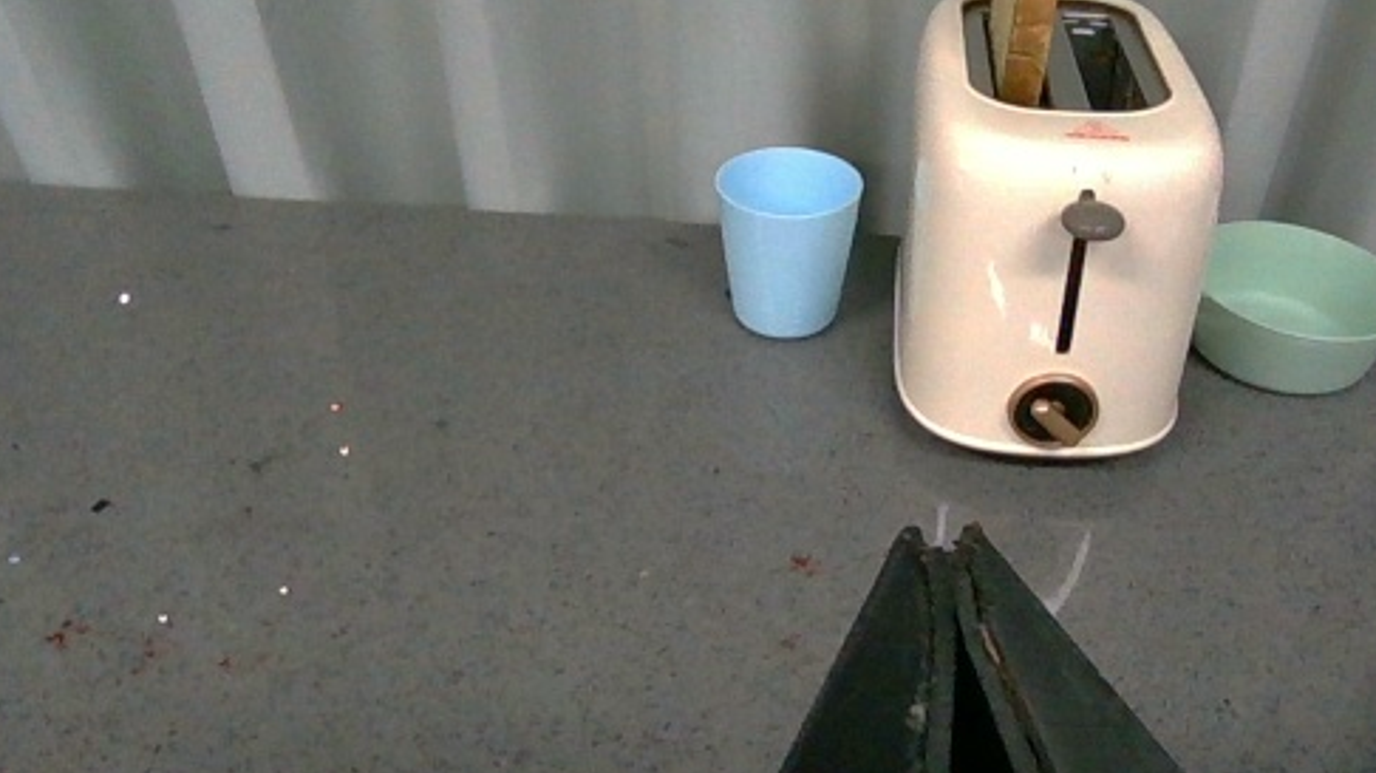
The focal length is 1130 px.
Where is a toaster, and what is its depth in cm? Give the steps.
Position in the image: (1060, 222)
Opposite edges: (909, 209), (1211, 239)
Span in pixels = √((1211 - 909)² + (239 - 209)²) = 303 px
Actual span ≈ 12.8 cm
Depth = focal length × actual span / span in pixels = 1130 × 12.8 / 303 = 47.7 cm
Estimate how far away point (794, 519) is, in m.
0.501
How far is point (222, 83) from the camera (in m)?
0.683
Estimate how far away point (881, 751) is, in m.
0.070
